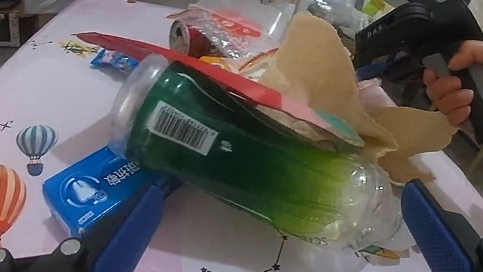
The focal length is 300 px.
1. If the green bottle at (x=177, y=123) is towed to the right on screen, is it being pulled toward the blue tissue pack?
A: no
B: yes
A
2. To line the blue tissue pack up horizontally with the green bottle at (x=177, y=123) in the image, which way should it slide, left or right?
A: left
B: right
B
